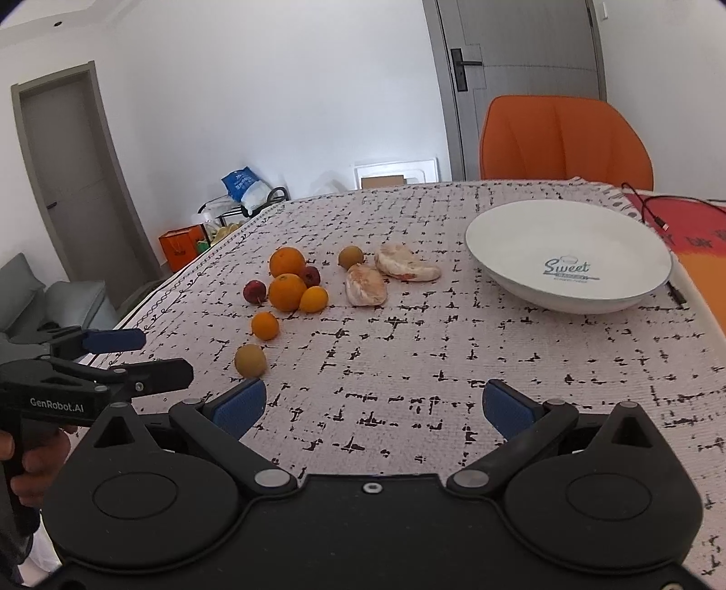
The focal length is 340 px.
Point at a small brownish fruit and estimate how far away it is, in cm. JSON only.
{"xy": [255, 292], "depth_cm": 34.3}
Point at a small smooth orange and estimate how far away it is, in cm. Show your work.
Location: (313, 302)
Edges: (311, 313), (318, 286)
Apparent size = √((318 - 311)² + (313 - 286)²) = 28 px
True size ≈ 2.7 cm
Depth = focal length · true size / apparent size = 340 · 2.7 / 28 = 32.8 cm
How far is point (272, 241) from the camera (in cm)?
49.6
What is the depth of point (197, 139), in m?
1.92
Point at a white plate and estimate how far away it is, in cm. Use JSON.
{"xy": [568, 257], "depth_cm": 30.3}
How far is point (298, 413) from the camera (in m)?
0.22
